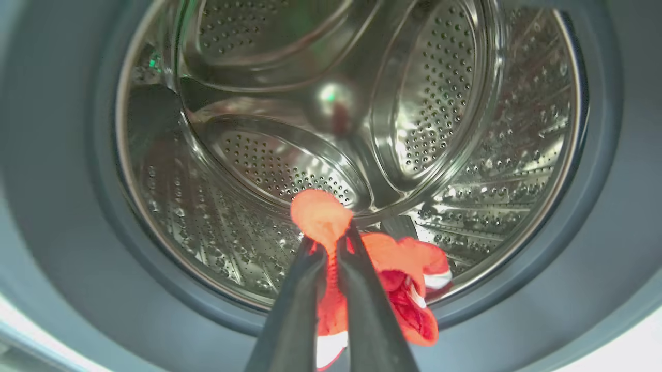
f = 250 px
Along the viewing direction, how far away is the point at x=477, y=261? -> about 236 mm
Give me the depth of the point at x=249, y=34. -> about 362 mm
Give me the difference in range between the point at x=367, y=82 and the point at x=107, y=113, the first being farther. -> about 251 mm
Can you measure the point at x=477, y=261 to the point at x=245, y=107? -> about 407 mm
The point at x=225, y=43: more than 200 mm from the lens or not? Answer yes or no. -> yes
